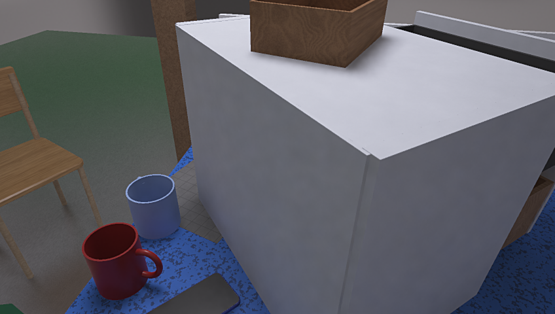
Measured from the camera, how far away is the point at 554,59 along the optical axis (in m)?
0.59

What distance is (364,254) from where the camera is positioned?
29.0 centimetres

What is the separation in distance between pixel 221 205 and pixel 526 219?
1.745 ft

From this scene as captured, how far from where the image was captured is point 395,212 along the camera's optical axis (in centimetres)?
28.2

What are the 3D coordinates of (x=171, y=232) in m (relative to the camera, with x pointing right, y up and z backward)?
(-0.201, -0.143, -0.658)

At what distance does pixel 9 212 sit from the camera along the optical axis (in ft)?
6.71

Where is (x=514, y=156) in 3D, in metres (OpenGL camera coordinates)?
(0.243, 0.000, -0.357)

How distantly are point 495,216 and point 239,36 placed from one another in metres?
0.41

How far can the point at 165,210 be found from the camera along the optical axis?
627mm

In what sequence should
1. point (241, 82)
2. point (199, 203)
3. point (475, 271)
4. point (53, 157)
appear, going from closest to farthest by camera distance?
point (241, 82)
point (475, 271)
point (199, 203)
point (53, 157)

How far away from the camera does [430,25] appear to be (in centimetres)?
76.7

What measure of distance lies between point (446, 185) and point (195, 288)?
0.41m

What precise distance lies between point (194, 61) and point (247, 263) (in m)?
0.33

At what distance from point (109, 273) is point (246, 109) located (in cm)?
32.6

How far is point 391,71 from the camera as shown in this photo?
1.258ft

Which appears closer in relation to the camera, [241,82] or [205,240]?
[241,82]

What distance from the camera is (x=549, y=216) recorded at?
721 millimetres

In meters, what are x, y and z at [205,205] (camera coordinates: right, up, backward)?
(-0.148, -0.098, -0.712)

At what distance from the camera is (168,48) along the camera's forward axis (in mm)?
1805

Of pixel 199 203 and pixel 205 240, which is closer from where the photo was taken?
pixel 205 240

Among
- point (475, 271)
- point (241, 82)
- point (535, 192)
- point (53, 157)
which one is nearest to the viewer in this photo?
point (241, 82)

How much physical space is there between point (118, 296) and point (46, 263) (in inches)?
60.67
